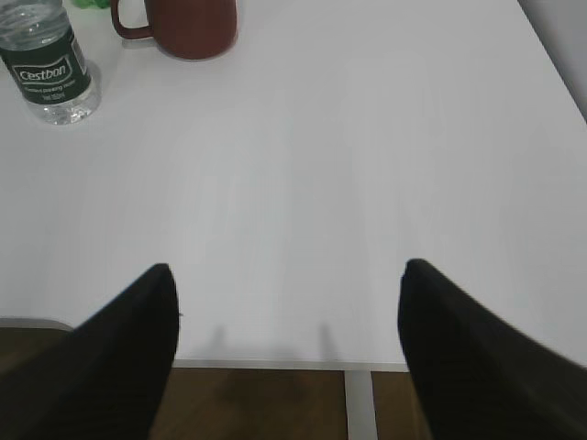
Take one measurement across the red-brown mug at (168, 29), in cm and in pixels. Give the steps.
Actual span ≈ 11.1 cm
Opposite edges: (116, 29), (236, 29)
Span in the image = 236 - 116 = 120 px
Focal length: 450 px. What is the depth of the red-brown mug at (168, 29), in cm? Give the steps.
Distance = focal length · actual span / span in the image = 450 · 11.1 / 120 = 41.6 cm
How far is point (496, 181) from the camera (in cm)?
35.6
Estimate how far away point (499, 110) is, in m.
0.401
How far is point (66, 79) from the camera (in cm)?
34.7
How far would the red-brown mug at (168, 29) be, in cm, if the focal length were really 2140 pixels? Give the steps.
Distance = focal length · actual span / span in the image = 2140 · 11.1 / 120 = 197.9 cm
